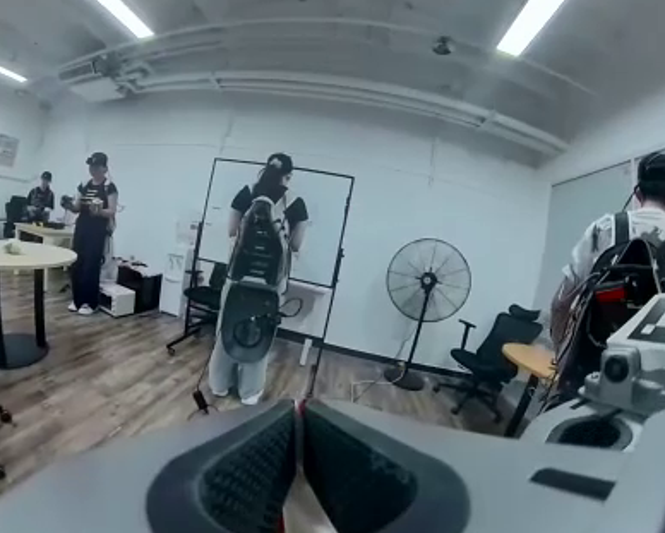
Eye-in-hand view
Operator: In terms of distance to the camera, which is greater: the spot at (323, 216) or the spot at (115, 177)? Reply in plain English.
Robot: I think the spot at (115, 177).
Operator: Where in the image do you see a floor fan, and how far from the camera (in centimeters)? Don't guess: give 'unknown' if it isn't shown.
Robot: (425, 287), 242 cm
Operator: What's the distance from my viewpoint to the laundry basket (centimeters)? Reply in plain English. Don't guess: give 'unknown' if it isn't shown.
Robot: unknown
